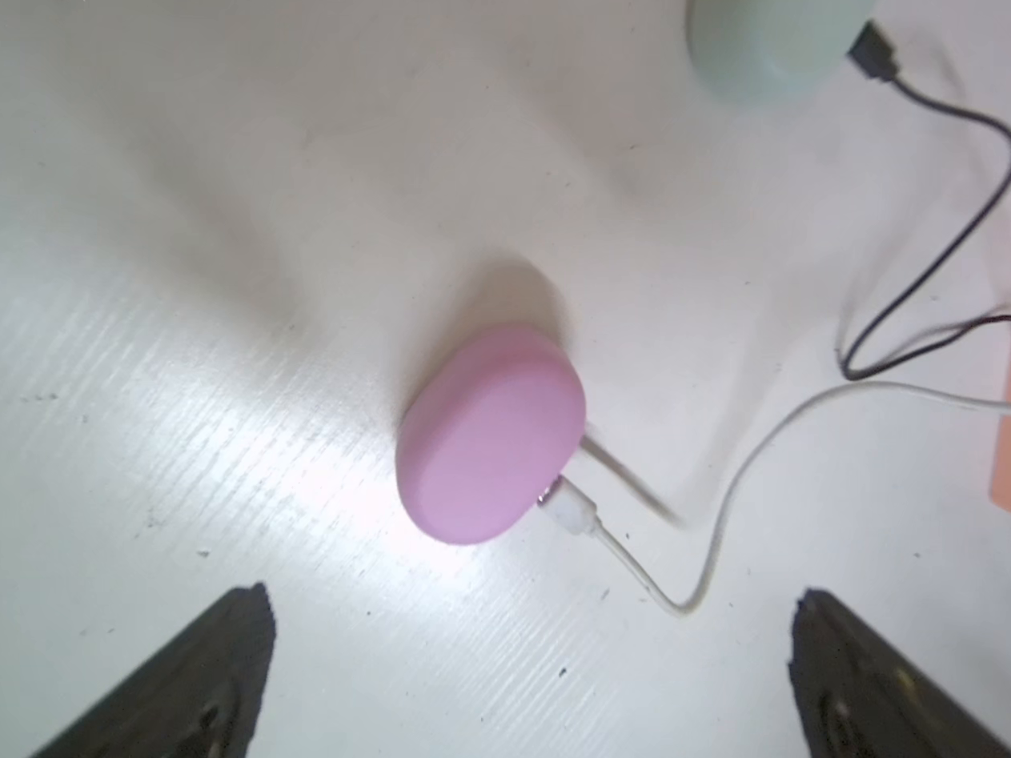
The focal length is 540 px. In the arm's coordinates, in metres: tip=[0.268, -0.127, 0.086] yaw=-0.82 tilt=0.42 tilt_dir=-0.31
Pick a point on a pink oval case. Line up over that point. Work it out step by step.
Pink oval case: at (492, 427)
Where the gripper would land: (453, 458)
Gap right in the image ≈ 0.012 m
Gap up in the image ≈ 0.007 m
Image right, in the arm's axes = (cos(yaw), sin(yaw)) = (cos(-0.82), sin(-0.82)) = (0.682, -0.731)
Image up, in the arm's axes = (-sin(yaw), cos(yaw)) = (0.731, 0.682)
Move = gap right × image right + gap up × image up = 0.012 × (0.682, -0.731) + 0.007 × (0.731, 0.682) = (0.013, -0.004) m
New position = tip + move = (0.268, -0.127) + (0.013, -0.004) = (0.281, -0.131) m
Length of the move = √(0.013² + (-0.004)²) = 0.014 m
Already lined up (within 0.02 m)? 0.014 < 0.02, so yes
